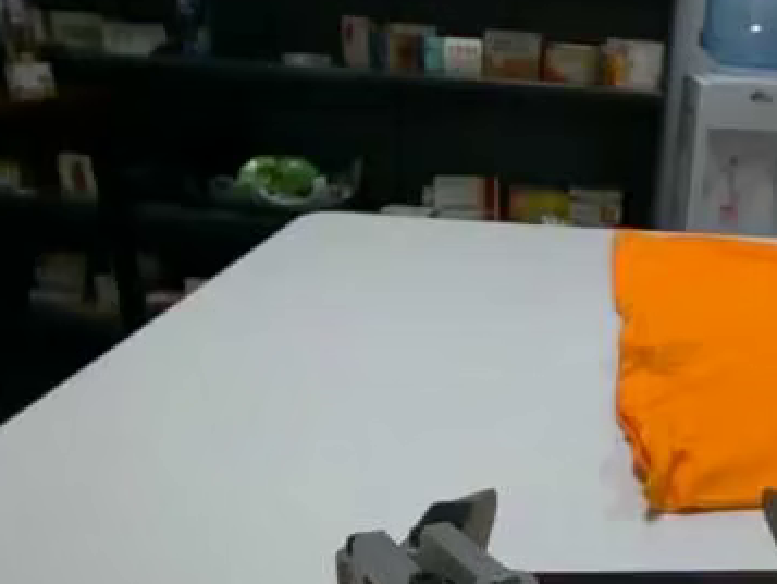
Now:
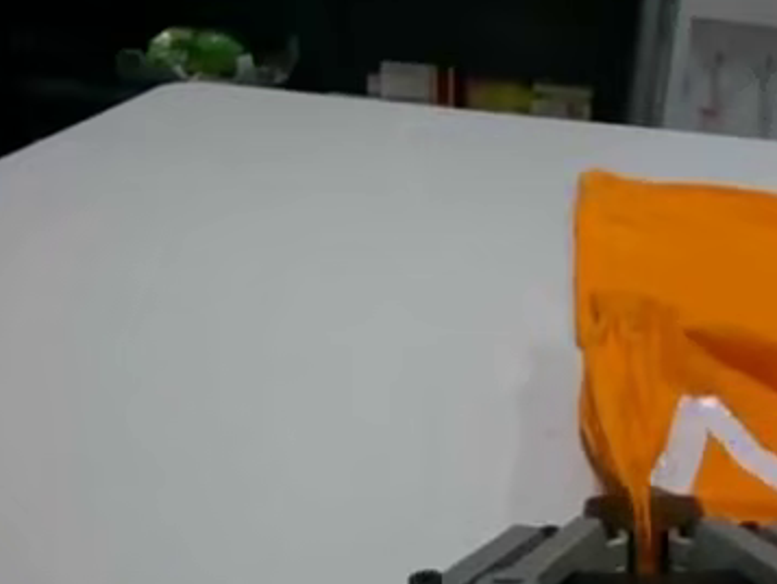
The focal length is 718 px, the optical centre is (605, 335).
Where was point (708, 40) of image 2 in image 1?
[723, 146]
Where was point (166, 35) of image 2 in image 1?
[253, 164]
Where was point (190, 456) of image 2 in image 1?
[396, 454]
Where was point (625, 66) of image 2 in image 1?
[651, 170]
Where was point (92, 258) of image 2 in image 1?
[296, 341]
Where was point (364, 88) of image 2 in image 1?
[420, 198]
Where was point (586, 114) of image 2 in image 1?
[617, 214]
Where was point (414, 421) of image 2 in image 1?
[528, 434]
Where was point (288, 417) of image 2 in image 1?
[449, 432]
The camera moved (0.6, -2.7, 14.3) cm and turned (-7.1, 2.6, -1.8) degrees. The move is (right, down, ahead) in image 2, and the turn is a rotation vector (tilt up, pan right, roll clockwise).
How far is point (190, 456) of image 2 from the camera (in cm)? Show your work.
Match in image 1: (396, 454)
Lens distortion: small
Corrected for the turn = (396, 454) rotated by (7.1, -2.6, 1.8) degrees = (361, 358)
Shift in x = 361 - 190 = 171 px
Pixels from centre = 361 - 605 = -244 px
Depth = (focal length × move right - pixels from centre × move ahead) / shift = (718 × 0.6 - (-244) × 14.3) / 171 = (430.8 - (-3489.2)) / 171 = 3920 / 171 = 22.9 cm
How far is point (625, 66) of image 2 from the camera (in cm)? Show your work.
Match in image 1: (651, 170)
Lens distortion: small
Corrected for the turn = (651, 170) rotated by (7.1, -2.6, 1.8) degrees = (626, 75)
Shift in y = 75 - 66 = 9 px, too small to triangulate
Depth by eye ≈ 180.2 cm
